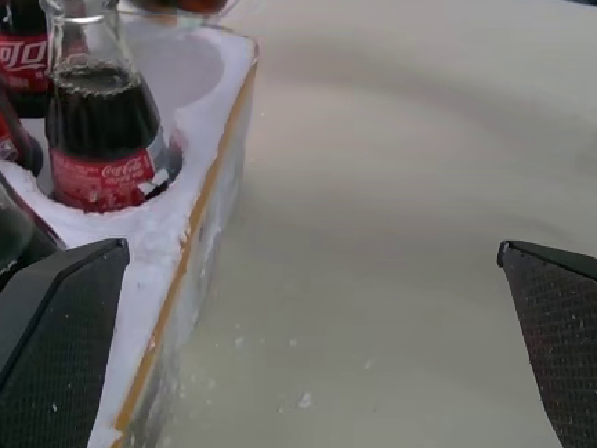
Which is nearest the camera out of the empty well near (x=194, y=60) and the spot at pixel (x=484, y=235)?
Answer:
empty well near (x=194, y=60)
distance from the empty well near (x=194, y=60) to the spot at pixel (x=116, y=174) in centimetres? Digits only.
Answer:
10.5
Is the gap between the camera and the spot at pixel (x=192, y=331) smaller than 50 cm? Answer yes or no.
Answer:
Yes
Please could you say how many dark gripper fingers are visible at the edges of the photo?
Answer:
There are two gripper fingers visible.
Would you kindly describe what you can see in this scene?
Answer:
Glass bottles of dark cola with red labels stand in a white holder with round recesses, on the left side of the view. The holder has a tan edge and sits beside a plain, pale surface with a few small white specks on it. Dark textured gripper fingers show at the left and right edges of the photo.
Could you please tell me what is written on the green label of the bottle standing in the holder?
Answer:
The label is red, reading Coca-Cola.
